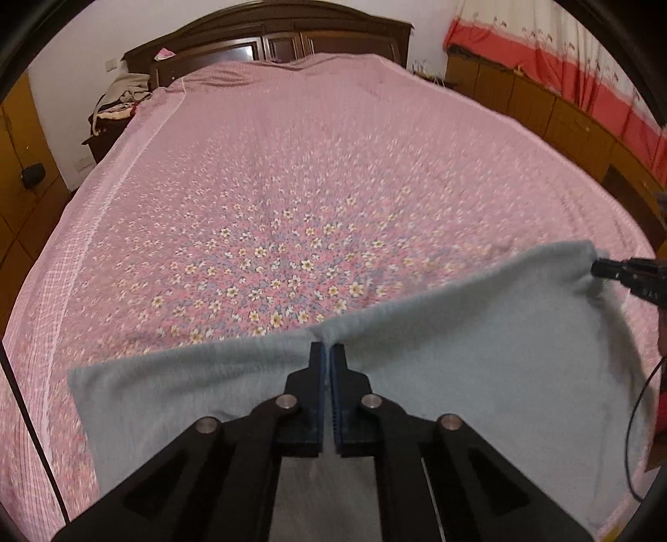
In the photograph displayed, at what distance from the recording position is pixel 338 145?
0.333 m

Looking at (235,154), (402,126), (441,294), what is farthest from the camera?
(402,126)

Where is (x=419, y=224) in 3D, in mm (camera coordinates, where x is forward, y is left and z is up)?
(223, -91, 57)

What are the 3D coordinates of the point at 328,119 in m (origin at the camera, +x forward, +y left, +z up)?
(0.416, -0.012, 0.315)

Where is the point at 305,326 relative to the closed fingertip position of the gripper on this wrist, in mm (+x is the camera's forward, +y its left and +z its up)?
(35, 11, 8)

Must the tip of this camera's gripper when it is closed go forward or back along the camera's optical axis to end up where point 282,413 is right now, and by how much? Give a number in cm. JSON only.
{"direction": "back", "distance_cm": 5.9}

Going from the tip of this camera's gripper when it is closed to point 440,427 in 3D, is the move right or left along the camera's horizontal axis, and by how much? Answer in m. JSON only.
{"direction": "right", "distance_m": 0.036}

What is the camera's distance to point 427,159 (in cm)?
31.0

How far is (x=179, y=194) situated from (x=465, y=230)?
334 mm

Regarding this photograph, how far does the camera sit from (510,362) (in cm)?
14.3

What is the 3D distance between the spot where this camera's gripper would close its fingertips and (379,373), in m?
0.041

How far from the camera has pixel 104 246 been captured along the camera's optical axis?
22.5 cm

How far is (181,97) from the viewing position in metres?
0.806

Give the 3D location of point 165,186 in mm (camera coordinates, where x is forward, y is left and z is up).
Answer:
(291, 220, 137)

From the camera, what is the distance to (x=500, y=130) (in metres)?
0.481

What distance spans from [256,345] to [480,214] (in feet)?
0.853

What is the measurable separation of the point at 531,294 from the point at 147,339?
1.061 feet

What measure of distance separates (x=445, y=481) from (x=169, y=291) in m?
0.216

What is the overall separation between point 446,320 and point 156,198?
357mm

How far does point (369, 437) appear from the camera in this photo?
0.065 metres

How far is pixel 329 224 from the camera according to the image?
224mm

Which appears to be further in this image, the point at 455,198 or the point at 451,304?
the point at 455,198

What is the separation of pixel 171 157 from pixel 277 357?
0.424m

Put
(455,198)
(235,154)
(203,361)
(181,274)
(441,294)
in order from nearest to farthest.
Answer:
1. (203,361)
2. (441,294)
3. (181,274)
4. (455,198)
5. (235,154)

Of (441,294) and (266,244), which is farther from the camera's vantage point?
(266,244)

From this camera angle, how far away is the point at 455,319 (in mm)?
162

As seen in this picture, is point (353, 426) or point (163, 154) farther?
point (163, 154)
